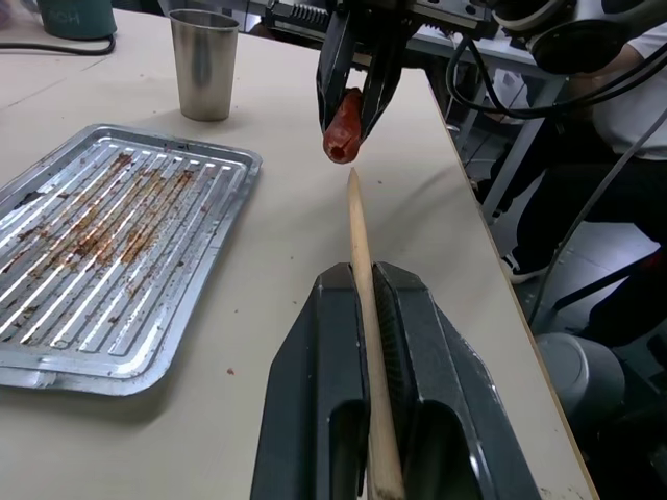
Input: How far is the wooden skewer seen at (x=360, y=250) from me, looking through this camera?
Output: 10.7 cm
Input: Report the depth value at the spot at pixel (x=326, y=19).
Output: 22.5 cm
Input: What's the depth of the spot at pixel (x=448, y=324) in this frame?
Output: 7.3 cm
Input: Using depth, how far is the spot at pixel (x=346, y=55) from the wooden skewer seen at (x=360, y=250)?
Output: 13.6 cm
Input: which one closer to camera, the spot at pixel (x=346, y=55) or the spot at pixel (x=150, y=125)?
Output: the spot at pixel (x=346, y=55)
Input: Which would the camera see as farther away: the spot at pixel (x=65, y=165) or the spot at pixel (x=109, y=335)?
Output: the spot at pixel (x=65, y=165)
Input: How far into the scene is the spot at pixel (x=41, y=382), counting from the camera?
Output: 17.0 cm
